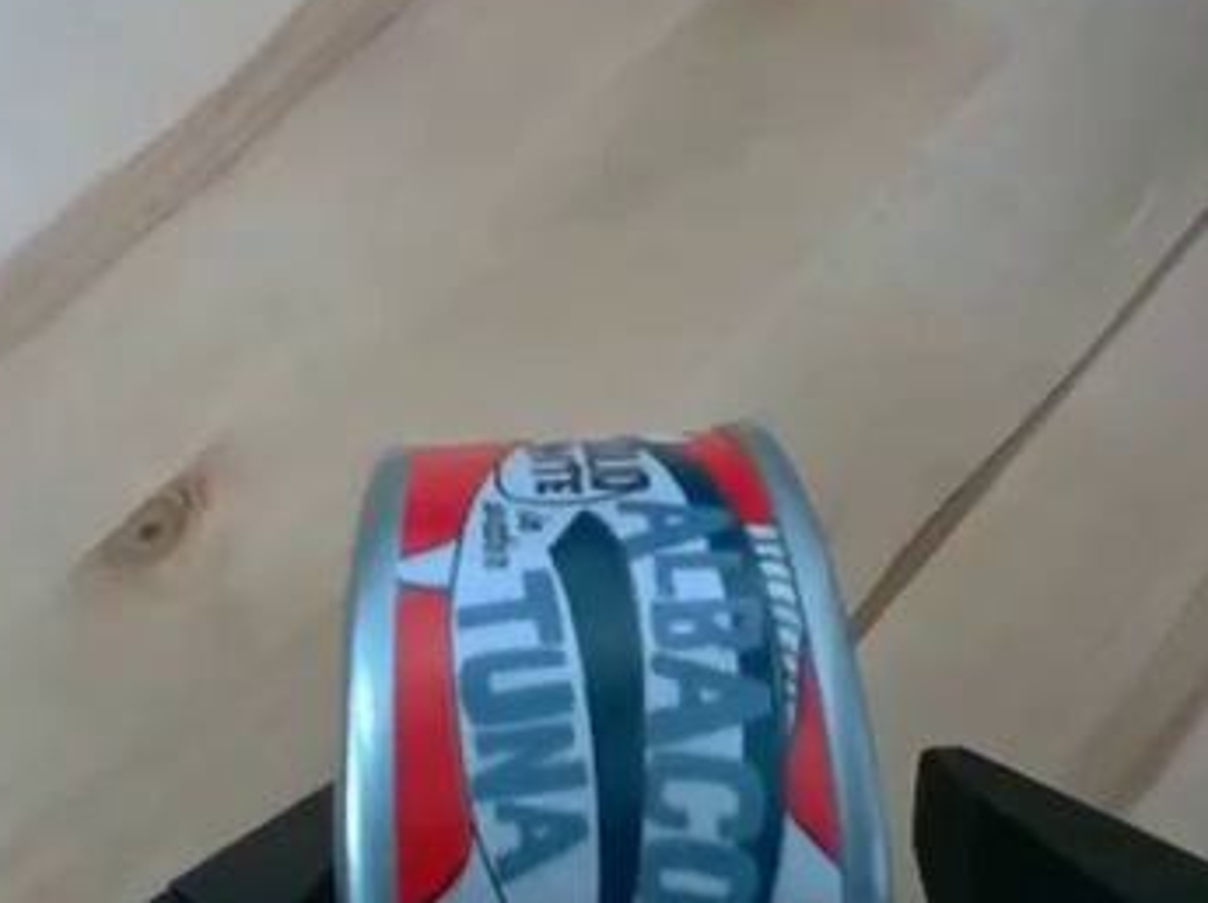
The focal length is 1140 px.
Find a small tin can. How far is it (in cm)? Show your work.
Location: (614, 845)
Edge pixels: (342, 847), (880, 812)
Span in the image = √((880 - 342)² + (847 - 812)²) = 539 px
Physical span ≈ 3.4 cm
Depth = focal length × physical span / span in the image = 1140 × 3.4 / 539 = 7.2 cm
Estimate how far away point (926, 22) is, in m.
0.190
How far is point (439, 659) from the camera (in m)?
0.076
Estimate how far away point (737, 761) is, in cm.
7.3
